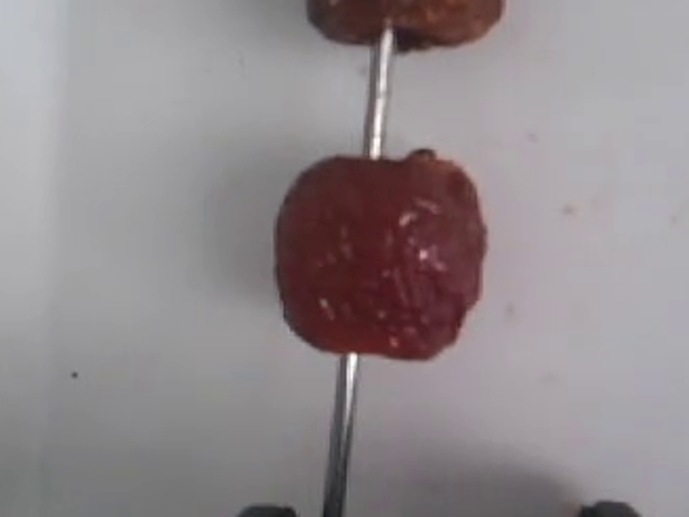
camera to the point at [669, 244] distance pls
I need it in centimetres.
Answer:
Close to 11.8 centimetres.
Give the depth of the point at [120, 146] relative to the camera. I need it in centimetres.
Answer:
Close to 15.5 centimetres.
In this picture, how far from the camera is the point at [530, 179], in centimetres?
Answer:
Approximately 12.5 centimetres.
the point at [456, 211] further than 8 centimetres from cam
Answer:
yes
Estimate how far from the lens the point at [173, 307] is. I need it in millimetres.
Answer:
152 millimetres from the camera.
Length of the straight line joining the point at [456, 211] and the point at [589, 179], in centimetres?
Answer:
They're about 2.7 centimetres apart.
